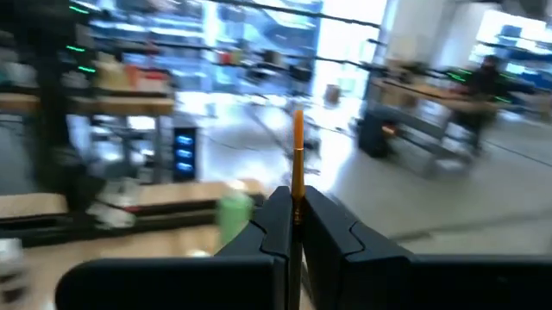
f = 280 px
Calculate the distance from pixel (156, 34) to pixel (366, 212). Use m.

About 3.67 m

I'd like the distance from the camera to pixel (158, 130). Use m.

About 2.11 m

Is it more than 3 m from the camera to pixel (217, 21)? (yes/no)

Yes

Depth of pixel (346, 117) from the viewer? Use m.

About 4.71 m

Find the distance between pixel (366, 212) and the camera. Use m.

About 2.27 m

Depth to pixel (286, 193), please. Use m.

About 0.10 m

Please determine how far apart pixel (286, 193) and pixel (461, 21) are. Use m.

About 4.63 m

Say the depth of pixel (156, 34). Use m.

About 3.97 m

